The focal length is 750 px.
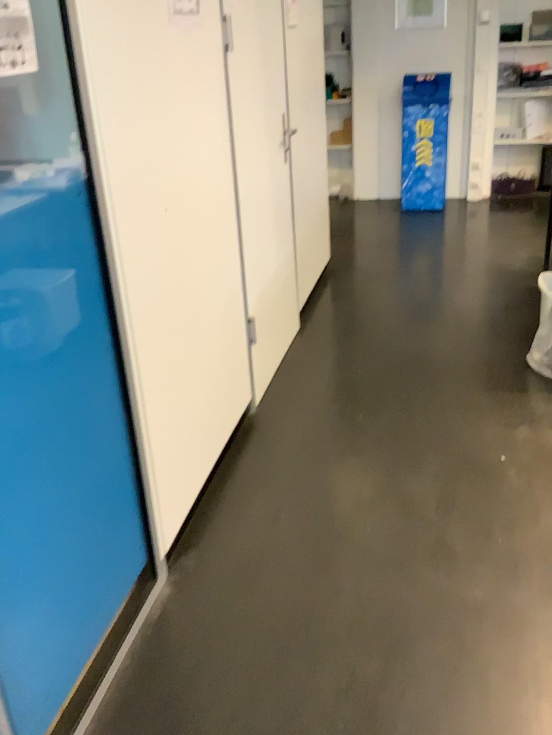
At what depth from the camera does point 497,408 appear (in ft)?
10.3

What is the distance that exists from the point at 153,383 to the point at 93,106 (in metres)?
0.75

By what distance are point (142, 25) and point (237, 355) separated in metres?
1.40

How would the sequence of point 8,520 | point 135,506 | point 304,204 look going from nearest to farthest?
point 8,520, point 135,506, point 304,204

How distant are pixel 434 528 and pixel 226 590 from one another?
0.70 meters

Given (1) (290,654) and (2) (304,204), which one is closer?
(1) (290,654)

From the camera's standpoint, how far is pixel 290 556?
2.34m

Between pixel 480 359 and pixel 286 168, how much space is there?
135 centimetres

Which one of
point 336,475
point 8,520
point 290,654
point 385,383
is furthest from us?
point 385,383

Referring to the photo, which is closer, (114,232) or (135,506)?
(114,232)

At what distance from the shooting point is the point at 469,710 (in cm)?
178

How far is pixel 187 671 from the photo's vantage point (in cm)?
195

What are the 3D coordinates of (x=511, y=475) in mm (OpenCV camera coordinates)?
(839, 383, 2670)

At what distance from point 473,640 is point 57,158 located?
1.60 m

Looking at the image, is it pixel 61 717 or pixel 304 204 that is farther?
pixel 304 204

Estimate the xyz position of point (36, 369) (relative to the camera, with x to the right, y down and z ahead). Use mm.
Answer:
(-506, 4, 1607)

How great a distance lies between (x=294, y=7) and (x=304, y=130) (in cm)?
61

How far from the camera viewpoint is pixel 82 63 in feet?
5.74

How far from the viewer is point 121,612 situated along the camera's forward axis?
2124 mm

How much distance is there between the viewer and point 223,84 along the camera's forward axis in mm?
2712

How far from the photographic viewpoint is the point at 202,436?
8.69 ft

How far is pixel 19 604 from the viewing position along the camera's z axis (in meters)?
1.57

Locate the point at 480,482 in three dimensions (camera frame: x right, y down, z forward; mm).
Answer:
(719, 404, 2644)
